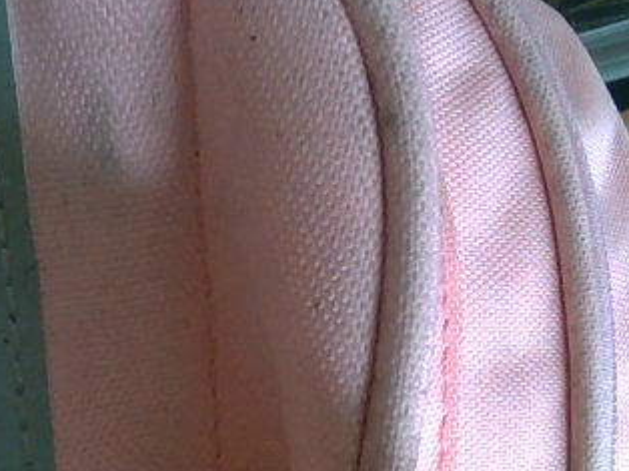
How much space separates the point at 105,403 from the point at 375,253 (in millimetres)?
36

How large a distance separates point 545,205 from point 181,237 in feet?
0.163

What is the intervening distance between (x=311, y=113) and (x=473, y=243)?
34 mm

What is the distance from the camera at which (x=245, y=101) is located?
83 millimetres

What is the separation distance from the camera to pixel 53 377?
0.285 ft

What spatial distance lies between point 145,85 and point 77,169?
0.012 meters

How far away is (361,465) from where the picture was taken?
7.3cm

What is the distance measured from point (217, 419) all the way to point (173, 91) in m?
0.038

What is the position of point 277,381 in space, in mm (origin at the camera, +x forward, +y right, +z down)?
(82, -4, 15)

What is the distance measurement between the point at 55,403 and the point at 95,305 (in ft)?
0.039

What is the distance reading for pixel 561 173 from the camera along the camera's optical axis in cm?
10.7

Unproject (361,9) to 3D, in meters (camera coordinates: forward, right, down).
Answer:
(0.082, 0.005, -0.022)

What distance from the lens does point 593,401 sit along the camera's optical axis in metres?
0.106

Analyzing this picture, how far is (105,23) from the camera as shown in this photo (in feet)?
0.291

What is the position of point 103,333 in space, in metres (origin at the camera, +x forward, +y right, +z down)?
(0.089, -0.024, 0.011)

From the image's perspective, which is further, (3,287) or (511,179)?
(511,179)

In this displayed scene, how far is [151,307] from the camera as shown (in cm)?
9.1

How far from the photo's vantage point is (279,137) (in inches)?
3.16

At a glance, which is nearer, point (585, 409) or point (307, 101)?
point (307, 101)

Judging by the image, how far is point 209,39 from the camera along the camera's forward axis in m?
0.087
